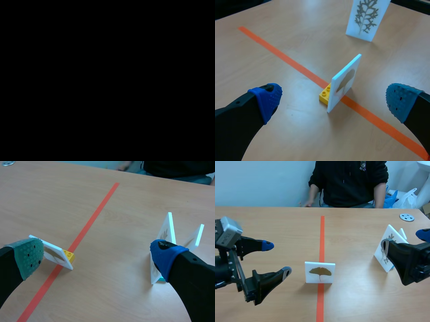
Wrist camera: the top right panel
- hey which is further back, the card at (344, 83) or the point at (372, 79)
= point at (372, 79)
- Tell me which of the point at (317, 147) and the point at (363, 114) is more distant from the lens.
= point at (363, 114)
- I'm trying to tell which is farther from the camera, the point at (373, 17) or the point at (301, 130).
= point at (373, 17)
